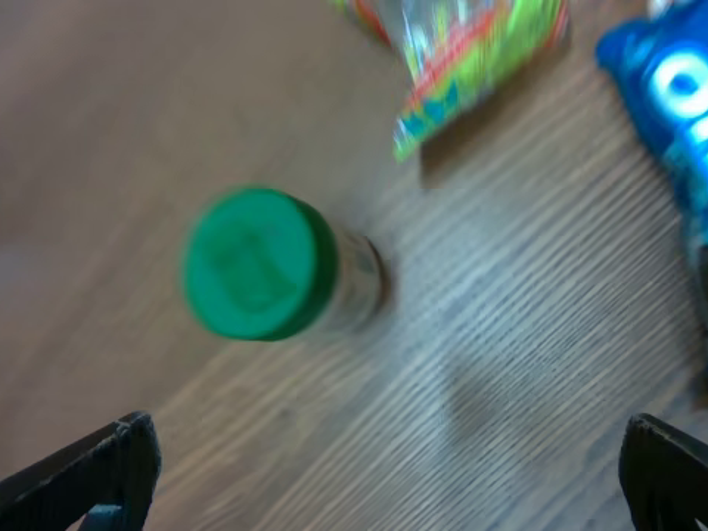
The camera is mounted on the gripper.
[INFO] the blue cookie packet distance along gripper axis: 14.6 centimetres
[INFO] jaw alignment to the blue cookie packet: right: 12.0 centimetres, up: 6.7 centimetres
[INFO] fingertip move to the snack bag at (465, 42): right: 3.5 centimetres, up: 7.3 centimetres, forward: 16.7 centimetres
